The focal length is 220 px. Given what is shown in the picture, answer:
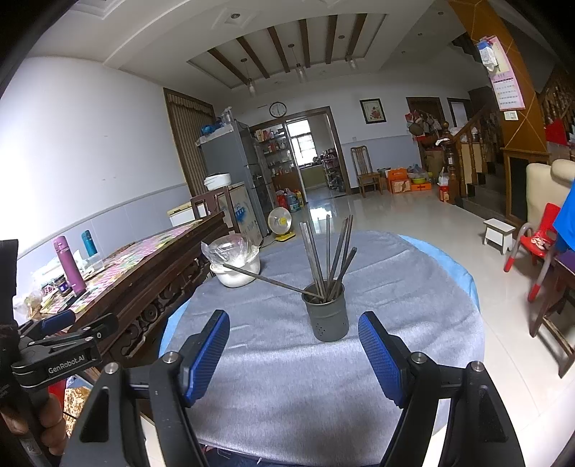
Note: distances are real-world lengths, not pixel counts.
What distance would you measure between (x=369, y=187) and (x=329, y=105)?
1.97 metres

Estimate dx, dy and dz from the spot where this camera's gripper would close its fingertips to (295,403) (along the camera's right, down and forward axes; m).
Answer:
(0.006, 0.200, 0.162)

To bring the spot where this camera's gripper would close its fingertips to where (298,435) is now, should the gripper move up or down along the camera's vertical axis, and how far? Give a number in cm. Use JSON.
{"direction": "down", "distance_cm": 22.0}

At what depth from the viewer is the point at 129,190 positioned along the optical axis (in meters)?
1.50

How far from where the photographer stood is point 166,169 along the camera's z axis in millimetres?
2056

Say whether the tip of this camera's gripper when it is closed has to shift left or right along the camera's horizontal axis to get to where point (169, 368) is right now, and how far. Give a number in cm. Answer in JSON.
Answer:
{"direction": "left", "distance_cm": 4.7}

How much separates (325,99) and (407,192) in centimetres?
254.0

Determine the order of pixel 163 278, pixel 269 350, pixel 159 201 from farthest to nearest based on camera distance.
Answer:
1. pixel 159 201
2. pixel 163 278
3. pixel 269 350

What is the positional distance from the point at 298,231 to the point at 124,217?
2278 millimetres

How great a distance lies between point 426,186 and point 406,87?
2.37m

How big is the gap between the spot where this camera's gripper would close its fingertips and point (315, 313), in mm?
265

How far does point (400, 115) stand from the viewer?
364.9 cm

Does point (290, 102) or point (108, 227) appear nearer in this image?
point (108, 227)

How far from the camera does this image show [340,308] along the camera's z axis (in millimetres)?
379

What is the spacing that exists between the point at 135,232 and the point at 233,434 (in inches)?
72.80

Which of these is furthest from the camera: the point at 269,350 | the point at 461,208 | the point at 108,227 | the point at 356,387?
the point at 461,208

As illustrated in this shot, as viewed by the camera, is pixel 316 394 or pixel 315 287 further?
pixel 315 287

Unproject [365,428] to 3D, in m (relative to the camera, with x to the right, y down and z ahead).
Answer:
(0.102, 0.238, 0.219)

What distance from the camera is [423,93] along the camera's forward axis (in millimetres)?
3278

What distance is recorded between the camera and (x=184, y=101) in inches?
95.69

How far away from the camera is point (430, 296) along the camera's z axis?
416 mm

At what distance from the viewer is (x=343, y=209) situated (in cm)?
360.6

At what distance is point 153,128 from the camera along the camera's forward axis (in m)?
1.82

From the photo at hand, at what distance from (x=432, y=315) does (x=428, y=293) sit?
7.7cm

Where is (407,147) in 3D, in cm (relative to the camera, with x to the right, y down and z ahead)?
(252.9, -229.3, 390.4)

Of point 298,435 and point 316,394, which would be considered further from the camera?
point 316,394

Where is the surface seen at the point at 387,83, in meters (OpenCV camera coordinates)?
(2.078, -3.649, 3.359)
